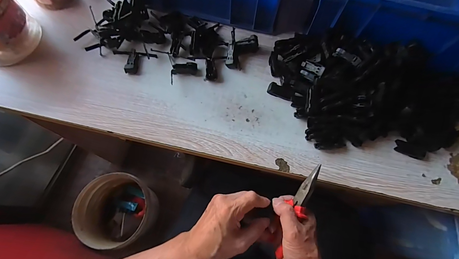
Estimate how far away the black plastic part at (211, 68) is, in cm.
43.4
